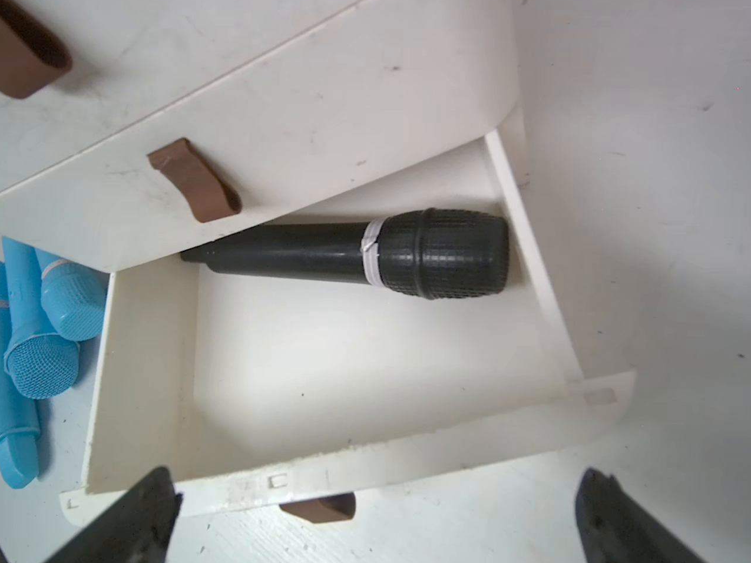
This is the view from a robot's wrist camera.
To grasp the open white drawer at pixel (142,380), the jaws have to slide left.
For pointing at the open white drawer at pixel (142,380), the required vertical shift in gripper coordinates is down.
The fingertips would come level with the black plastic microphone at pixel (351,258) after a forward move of 13.5 cm.
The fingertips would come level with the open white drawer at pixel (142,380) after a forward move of 12.5 cm.
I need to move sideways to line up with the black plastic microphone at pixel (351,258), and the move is 1.1 cm left.
